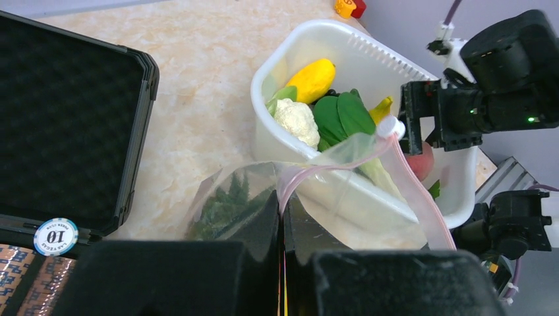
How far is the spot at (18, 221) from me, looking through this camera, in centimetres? I'd estimate 30.2 cm.
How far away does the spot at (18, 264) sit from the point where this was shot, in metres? Its depth is about 0.280 m.
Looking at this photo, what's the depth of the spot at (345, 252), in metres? Around 0.033 m.
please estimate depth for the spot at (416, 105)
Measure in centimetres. That's 38.2 cm.
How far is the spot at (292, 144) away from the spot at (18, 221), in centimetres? It's about 30.9 cm.
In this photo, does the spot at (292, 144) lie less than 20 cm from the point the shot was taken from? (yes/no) No.
